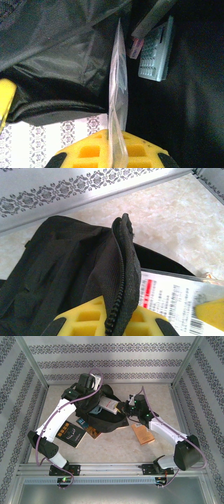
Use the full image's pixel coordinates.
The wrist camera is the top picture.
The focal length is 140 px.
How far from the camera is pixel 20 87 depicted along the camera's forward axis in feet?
0.525

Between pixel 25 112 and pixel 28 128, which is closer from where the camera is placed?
pixel 25 112

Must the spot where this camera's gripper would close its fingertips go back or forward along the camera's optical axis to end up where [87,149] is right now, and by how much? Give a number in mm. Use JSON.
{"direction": "back", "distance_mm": 20}

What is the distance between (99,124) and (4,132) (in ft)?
1.417

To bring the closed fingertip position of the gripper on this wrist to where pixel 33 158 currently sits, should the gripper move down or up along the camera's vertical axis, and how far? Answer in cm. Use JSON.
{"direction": "down", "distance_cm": 29.7}

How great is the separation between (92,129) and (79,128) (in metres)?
0.071

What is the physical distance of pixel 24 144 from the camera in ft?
2.007

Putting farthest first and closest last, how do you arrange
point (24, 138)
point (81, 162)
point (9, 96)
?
point (24, 138) > point (9, 96) > point (81, 162)

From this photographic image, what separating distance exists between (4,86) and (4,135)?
0.605m

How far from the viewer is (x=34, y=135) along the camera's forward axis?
2.067 feet

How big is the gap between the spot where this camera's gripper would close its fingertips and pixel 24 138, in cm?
68.4

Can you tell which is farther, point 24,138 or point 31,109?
point 24,138

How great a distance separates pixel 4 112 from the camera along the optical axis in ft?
0.457

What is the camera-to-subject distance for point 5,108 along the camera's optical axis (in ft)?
0.460

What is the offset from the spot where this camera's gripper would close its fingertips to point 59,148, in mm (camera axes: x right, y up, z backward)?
(-256, -271, -573)

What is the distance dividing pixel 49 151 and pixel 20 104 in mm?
596

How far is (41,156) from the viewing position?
2.075 ft

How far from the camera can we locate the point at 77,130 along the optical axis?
27.90 inches

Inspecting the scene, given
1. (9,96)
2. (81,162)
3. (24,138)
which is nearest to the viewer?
(81,162)

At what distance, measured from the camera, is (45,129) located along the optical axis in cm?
65.1

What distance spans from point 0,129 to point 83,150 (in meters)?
0.129

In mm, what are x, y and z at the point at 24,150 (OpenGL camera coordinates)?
(-390, -290, -609)

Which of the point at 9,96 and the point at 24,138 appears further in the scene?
the point at 24,138

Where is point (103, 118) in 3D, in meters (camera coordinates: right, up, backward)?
(-0.050, -0.186, -0.769)

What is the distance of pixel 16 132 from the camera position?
60.4cm

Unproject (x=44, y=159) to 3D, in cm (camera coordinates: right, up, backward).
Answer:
(-31.5, -34.5, -63.6)
